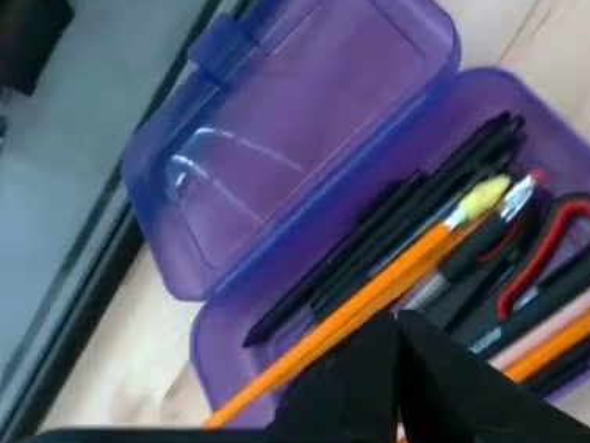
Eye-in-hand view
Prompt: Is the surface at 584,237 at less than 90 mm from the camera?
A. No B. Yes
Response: A.

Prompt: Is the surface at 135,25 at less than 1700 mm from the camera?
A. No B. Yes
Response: A.

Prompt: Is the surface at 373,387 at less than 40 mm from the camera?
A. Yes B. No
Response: B.

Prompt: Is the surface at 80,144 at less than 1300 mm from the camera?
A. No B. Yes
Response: A.

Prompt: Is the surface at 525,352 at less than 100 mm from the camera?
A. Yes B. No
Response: B.

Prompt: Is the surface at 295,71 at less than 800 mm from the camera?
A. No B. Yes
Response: B.

